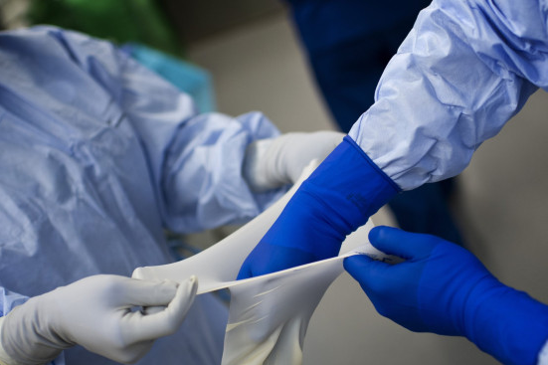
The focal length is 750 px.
Give the 3D distance separating the white latex glove at column 91, row 320 and the blue nitrile glove at column 454, row 298.
Answer: 39.2 cm
What's the camera depth reading for the blue nitrile glove at column 454, row 298?
Answer: 81.5 cm
Can you tell if the white latex glove at column 91, row 320 is more than 200 cm away from the camera?
Answer: No
distance point column 420, row 173 and point column 478, row 10
Answer: 20.5 cm
I need to know if point column 478, row 10 is closer than 150 cm to the camera.
Answer: Yes
